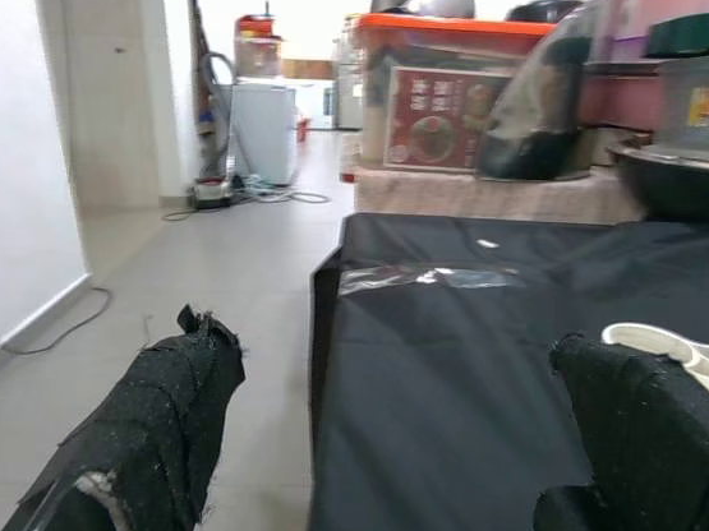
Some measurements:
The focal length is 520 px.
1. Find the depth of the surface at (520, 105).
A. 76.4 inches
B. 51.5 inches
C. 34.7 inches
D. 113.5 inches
C
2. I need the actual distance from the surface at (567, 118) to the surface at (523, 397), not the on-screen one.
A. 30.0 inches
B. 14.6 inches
A
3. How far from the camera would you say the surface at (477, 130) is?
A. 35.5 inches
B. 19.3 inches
A
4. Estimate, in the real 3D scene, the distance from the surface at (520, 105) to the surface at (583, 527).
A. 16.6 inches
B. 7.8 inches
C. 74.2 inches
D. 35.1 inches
D
